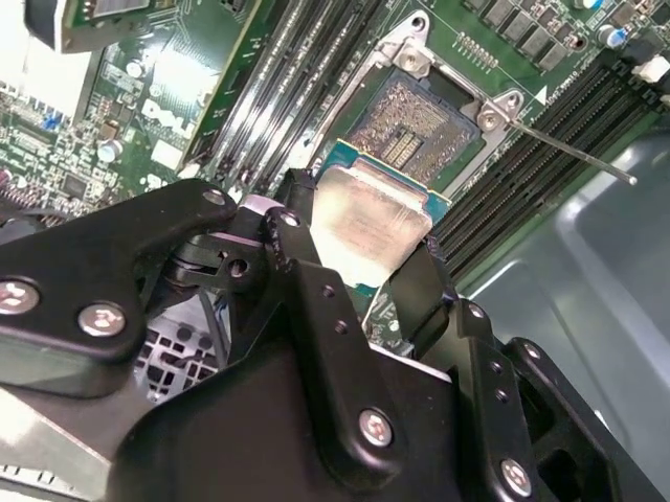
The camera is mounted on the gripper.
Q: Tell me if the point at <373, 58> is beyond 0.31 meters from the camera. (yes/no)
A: No.
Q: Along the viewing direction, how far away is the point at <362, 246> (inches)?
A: 5.9
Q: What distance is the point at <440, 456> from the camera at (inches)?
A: 2.8
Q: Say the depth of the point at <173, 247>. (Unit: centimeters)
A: 8.7
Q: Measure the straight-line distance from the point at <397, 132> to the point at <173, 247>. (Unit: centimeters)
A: 13.4
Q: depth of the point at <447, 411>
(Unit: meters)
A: 0.083
